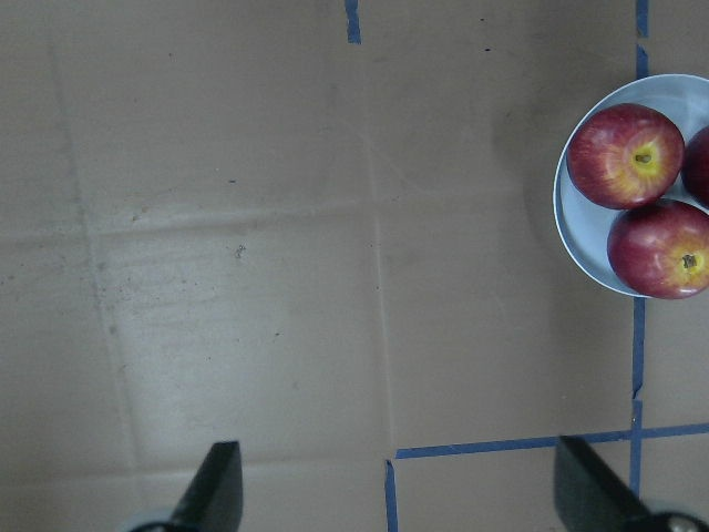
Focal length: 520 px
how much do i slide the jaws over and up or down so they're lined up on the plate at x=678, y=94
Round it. Right by 25cm, then up by 17cm
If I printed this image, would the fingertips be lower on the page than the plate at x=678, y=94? Yes
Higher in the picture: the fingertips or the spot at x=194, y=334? The spot at x=194, y=334
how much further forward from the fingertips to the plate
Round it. 28cm
